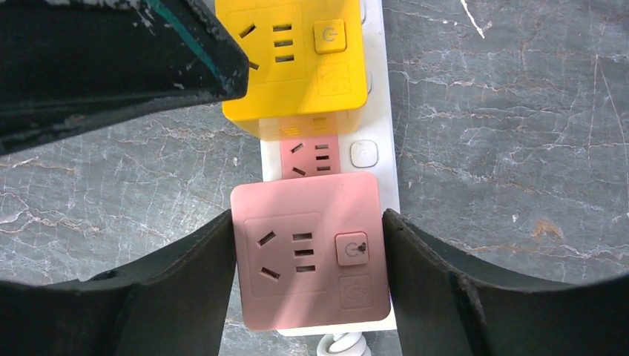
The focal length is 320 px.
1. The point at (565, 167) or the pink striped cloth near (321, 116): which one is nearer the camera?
I don't see a pink striped cloth.
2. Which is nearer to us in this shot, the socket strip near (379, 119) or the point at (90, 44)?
Pretty sure it's the point at (90, 44).
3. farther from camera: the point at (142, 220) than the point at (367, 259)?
Yes.
